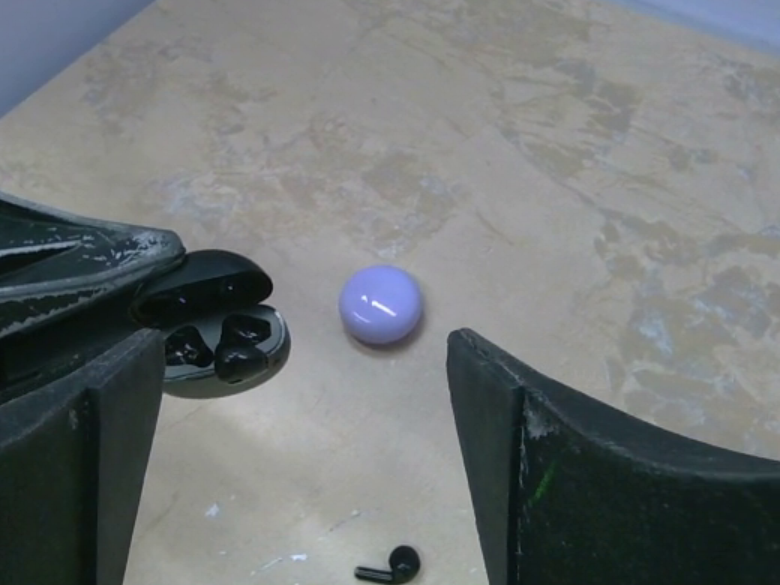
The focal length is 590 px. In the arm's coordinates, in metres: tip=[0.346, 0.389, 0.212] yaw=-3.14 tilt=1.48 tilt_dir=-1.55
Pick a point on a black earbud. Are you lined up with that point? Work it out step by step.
Black earbud: at (405, 560)
Going straight down, the gripper lands at: (378, 509)
Error right in the image ≈ 0.013 m
Error up in the image ≈ -0.026 m
Image right, in the arm's axes = (cos(yaw), sin(yaw)) = (cos(-3.14), sin(-3.14)) = (-1.000, -0.002)
Image up, in the arm's axes = (-sin(yaw), cos(yaw)) = (0.002, -1.000)
Move = error right × image right + error up × image up = 0.013 × (-1.000, -0.002) + (-0.026) × (0.002, -1.000) = (-0.013, 0.026) m
Target = tip + move = (0.346, 0.389) + (-0.013, 0.026) = (0.333, 0.415) m
Length of the move = √((-0.013)² + 0.026²) = 0.029 m
Lined up (within 0.02 m)? 0.029 ≥ 0.02, so no
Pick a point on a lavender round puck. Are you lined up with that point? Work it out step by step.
Lavender round puck: at (381, 300)
Going straight down, the gripper lands at: (378, 509)
Error right in the image ≈ 0.012 m
Error up in the image ≈ 0.111 m
Image right, in the arm's axes = (cos(yaw), sin(yaw)) = (cos(-3.14), sin(-3.14)) = (-1.000, -0.002)
Image up, in the arm's axes = (-sin(yaw), cos(yaw)) = (0.002, -1.000)
Move = error right × image right + error up × image up = 0.012 × (-1.000, -0.002) + 0.111 × (0.002, -1.000) = (-0.012, -0.111) m
Target = tip + move = (0.346, 0.389) + (-0.012, -0.111) = (0.334, 0.278) m
Length of the move = √((-0.012)² + (-0.111)²) = 0.112 m
Lined up (within 0.02 m)? 0.112 ≥ 0.02, so no
